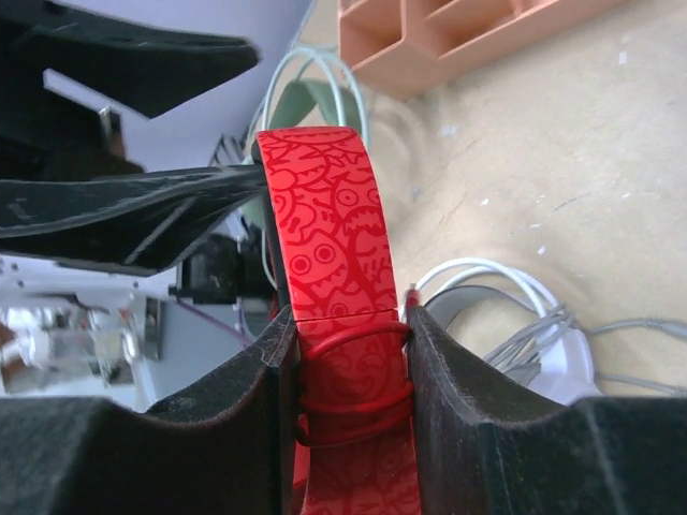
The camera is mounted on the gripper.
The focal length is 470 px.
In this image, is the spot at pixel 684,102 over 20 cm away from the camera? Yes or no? yes
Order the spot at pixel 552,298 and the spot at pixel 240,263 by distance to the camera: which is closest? I'd say the spot at pixel 552,298.
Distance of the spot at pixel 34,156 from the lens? It's about 19.8 cm away.
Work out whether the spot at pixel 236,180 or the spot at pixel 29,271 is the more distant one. The spot at pixel 29,271 is more distant.
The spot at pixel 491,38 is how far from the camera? Around 39.1 cm.
